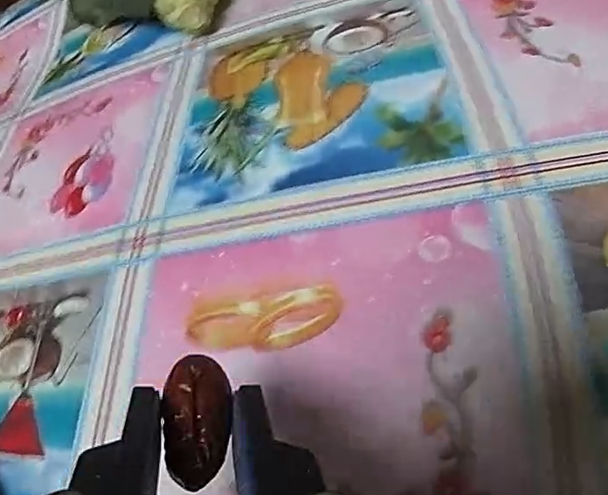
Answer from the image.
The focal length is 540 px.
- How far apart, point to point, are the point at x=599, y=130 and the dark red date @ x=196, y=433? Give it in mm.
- 170mm
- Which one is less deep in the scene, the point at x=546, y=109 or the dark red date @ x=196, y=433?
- the dark red date @ x=196, y=433
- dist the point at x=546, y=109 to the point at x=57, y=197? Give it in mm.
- 229mm
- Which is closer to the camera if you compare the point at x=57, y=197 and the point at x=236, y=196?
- the point at x=236, y=196
